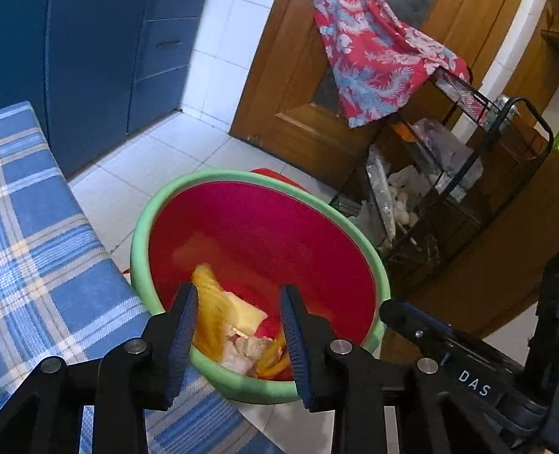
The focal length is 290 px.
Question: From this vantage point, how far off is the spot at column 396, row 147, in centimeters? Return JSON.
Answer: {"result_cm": 92.9}

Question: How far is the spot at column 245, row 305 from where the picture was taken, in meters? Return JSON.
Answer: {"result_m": 0.468}

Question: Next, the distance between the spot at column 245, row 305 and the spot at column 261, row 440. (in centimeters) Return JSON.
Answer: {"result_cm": 33.1}

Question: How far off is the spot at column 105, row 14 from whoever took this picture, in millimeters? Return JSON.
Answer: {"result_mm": 534}

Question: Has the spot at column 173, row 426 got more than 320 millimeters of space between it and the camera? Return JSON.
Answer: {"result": false}

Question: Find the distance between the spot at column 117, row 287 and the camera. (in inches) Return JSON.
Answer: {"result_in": 6.6}

